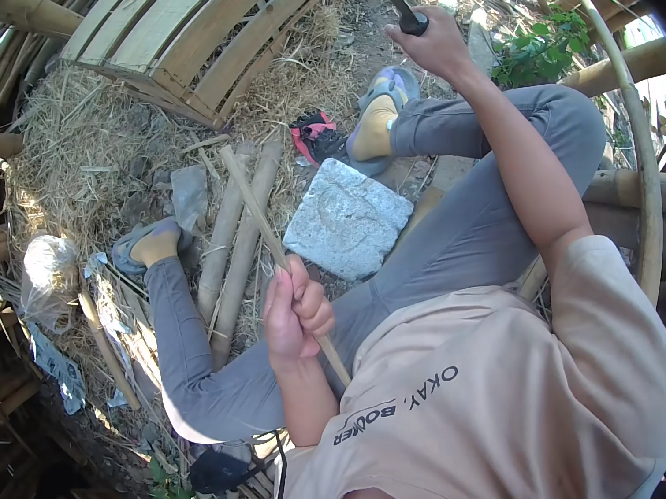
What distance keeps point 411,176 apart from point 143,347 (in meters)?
0.837

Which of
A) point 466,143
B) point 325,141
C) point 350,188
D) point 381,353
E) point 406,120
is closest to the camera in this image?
point 381,353

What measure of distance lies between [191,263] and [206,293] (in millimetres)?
130

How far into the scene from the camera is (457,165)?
56.7cm

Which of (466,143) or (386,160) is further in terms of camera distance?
(386,160)

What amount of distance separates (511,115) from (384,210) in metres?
0.307

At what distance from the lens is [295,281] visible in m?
0.267

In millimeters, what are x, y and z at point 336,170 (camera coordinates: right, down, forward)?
(7, -149, 498)

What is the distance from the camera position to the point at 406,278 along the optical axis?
377 mm

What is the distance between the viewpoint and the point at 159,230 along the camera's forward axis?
55.2 cm

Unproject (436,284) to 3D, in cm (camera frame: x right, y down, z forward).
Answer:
(14.4, 4.8, 35.6)

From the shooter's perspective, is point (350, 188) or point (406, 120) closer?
point (406, 120)

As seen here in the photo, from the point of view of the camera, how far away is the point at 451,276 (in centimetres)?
34.9

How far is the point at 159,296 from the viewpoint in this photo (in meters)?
0.498

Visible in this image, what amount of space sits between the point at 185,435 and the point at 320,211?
513 mm

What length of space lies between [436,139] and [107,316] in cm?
94.2

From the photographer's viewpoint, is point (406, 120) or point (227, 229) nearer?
point (406, 120)

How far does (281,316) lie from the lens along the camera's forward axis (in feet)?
0.864

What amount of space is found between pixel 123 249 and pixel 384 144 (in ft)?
2.206

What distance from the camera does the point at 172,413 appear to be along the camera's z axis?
37.8 cm

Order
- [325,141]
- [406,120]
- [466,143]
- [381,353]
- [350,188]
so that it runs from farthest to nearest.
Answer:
[325,141]
[350,188]
[406,120]
[466,143]
[381,353]

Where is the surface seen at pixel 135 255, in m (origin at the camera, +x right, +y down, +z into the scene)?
(-0.493, 0.010, 0.547)

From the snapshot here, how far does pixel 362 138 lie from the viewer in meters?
0.499
